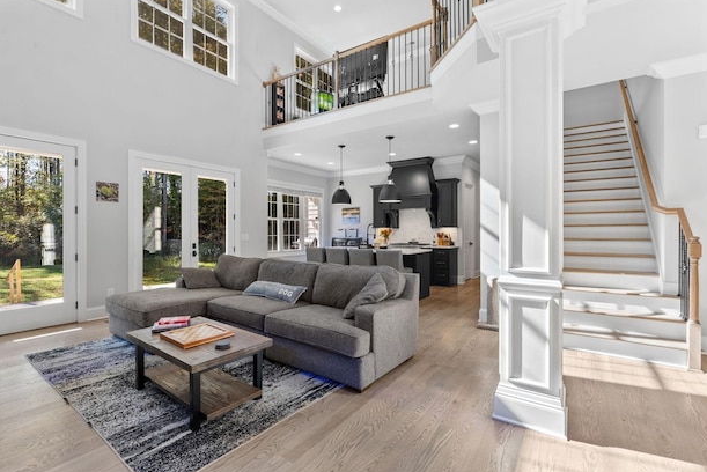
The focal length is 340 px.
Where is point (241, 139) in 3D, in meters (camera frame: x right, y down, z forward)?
(-2.11, -1.82, 6.34)

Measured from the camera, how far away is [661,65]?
3.41 meters

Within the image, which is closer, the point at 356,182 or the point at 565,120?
the point at 565,120

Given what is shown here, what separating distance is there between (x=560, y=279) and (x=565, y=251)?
116 inches

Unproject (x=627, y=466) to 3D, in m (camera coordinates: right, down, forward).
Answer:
(1.40, 1.18, 1.76)

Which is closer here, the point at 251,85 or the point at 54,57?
the point at 54,57

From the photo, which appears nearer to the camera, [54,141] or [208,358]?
[208,358]

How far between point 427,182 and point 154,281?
5570 millimetres

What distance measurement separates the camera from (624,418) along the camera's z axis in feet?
7.24

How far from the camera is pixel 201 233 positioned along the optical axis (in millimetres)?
5743

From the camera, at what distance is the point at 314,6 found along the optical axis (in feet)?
22.3

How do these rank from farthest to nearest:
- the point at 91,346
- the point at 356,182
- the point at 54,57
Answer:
the point at 356,182 > the point at 54,57 > the point at 91,346

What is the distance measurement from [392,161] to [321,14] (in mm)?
3428

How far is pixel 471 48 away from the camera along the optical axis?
323cm

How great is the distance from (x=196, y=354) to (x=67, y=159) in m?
3.81

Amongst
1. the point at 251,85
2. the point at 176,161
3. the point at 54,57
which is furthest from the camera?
the point at 251,85

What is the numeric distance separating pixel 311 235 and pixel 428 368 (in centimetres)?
676

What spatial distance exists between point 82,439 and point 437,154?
274 inches

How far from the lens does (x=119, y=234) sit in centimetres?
473

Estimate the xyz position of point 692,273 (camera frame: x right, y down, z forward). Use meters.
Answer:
(3.00, 0.33, 3.04)

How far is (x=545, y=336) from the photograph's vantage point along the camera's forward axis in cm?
205

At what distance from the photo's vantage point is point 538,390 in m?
2.08

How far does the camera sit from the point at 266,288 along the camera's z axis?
368cm
